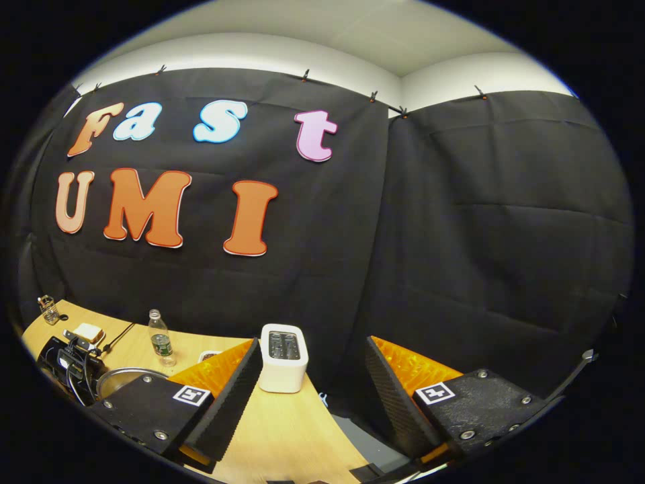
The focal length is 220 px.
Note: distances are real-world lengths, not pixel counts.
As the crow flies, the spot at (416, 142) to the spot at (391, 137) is 20.4 cm.
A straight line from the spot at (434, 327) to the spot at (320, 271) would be 51.3 cm long.
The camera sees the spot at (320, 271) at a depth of 86.7 cm.
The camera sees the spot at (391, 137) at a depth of 104.1 cm.
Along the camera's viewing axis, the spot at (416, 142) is 88.9 cm out.
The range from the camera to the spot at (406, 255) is 84.3 cm.
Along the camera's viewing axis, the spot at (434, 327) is 64.4 cm out.
